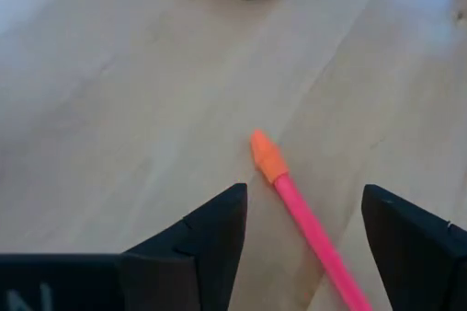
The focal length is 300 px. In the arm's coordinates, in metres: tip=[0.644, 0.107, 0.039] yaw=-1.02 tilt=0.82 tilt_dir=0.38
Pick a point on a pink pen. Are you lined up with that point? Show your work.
Pink pen: pixel (269, 162)
Spot straight below the gripper: (293, 215)
Offset right in the image: about -0.010 m
Offset up in the image: about 0.025 m
Image right, in the arm's axes = (cos(yaw), sin(yaw)) = (cos(-1.02), sin(-1.02)) = (0.523, -0.852)
Image up, in the arm's axes = (-sin(yaw), cos(yaw)) = (0.852, 0.523)
Move = offset right * image right + offset up * image up = -0.010 * (0.523, -0.852) + 0.025 * (0.852, 0.523) = (0.016, 0.022) m
Target = tip + move = (0.644, 0.107) + (0.016, 0.022) = (0.660, 0.129) m
Distance to move = sqrt(0.016^2 + 0.022^2) = 0.027 m
Lined up (within 0.02 m)? 0.027 >= 0.02, so no
